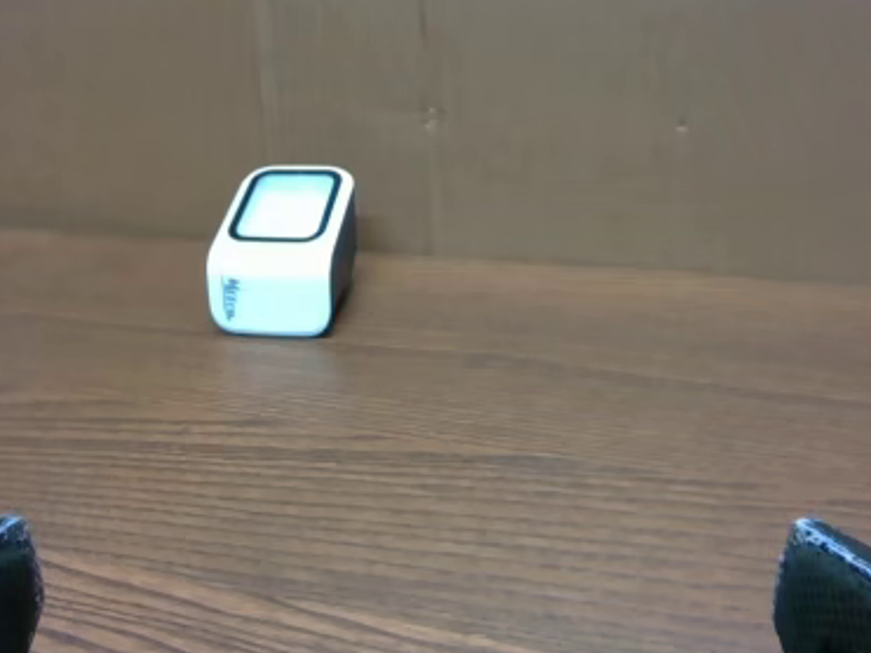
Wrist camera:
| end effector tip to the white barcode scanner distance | 0.440 m |
